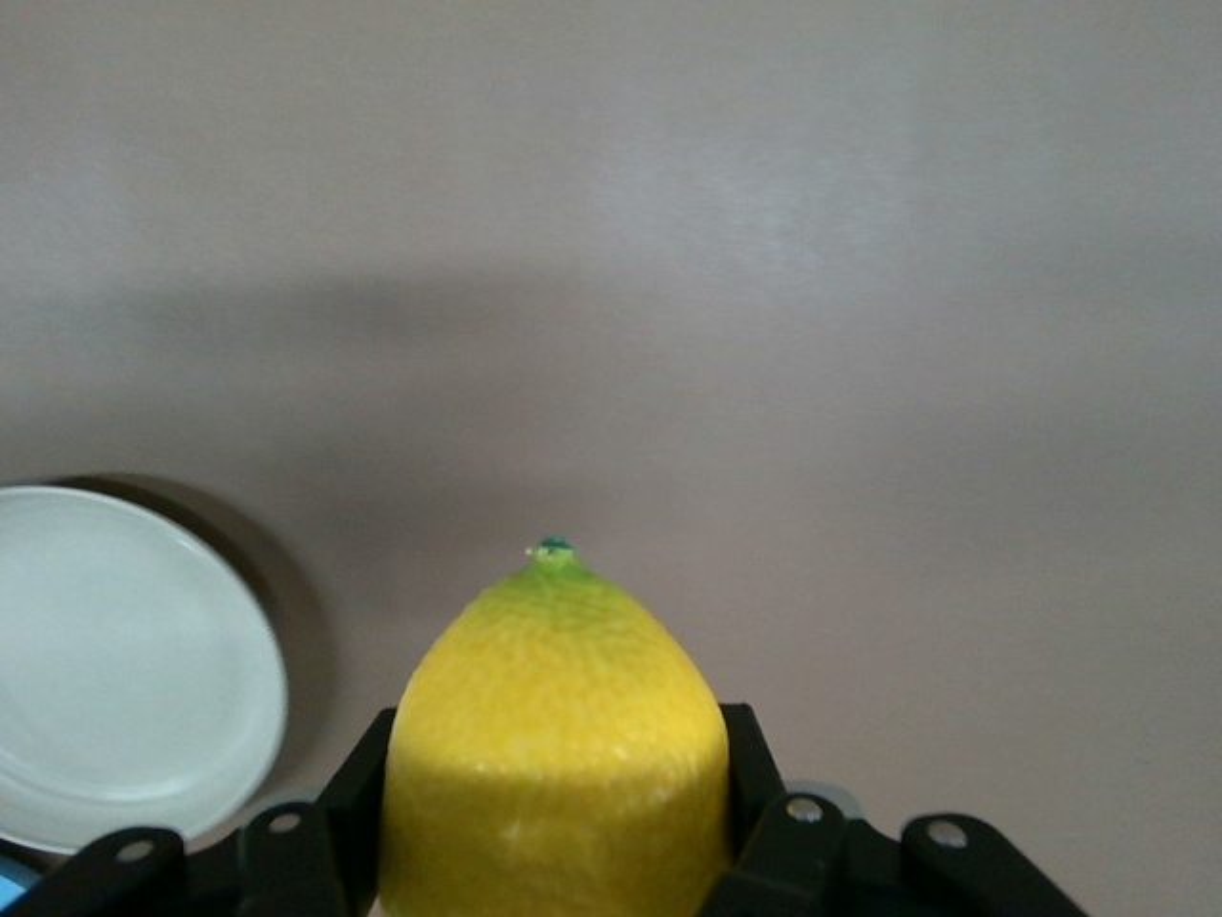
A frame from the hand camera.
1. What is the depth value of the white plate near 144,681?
about 0.356 m
